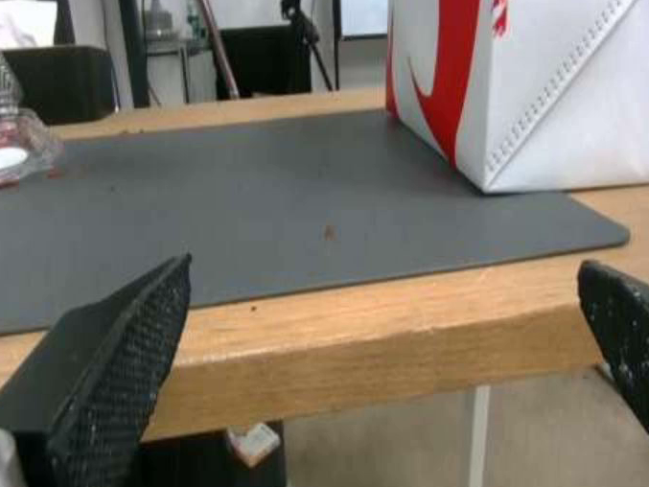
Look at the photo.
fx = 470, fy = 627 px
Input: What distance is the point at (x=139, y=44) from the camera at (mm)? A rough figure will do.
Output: 1366 millimetres.
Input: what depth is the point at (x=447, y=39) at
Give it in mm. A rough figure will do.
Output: 292 millimetres.
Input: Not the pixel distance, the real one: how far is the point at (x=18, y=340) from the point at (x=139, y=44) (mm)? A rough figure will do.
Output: 1338 millimetres.
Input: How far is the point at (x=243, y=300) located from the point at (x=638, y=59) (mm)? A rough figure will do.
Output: 232 millimetres.
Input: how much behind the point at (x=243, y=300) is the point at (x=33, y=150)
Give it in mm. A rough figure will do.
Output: 242 millimetres.
